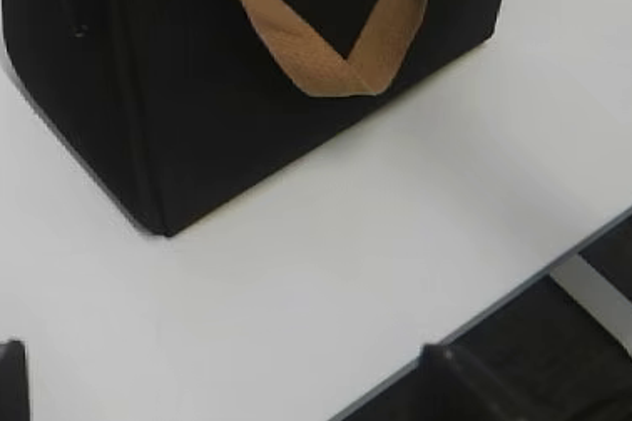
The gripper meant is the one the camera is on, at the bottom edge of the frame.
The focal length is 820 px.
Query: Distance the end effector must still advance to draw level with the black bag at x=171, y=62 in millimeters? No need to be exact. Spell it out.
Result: two hundred thirty-four millimetres
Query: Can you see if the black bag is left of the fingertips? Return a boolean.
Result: true
